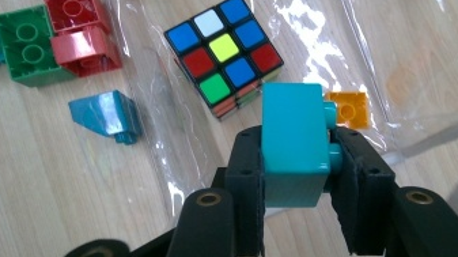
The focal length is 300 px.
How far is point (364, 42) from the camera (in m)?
0.264
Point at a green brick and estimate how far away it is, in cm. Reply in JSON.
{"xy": [26, 30], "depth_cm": 20.3}
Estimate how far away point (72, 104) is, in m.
0.192
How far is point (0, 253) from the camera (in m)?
0.203
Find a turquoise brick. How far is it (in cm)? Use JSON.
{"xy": [302, 158], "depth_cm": 8.6}
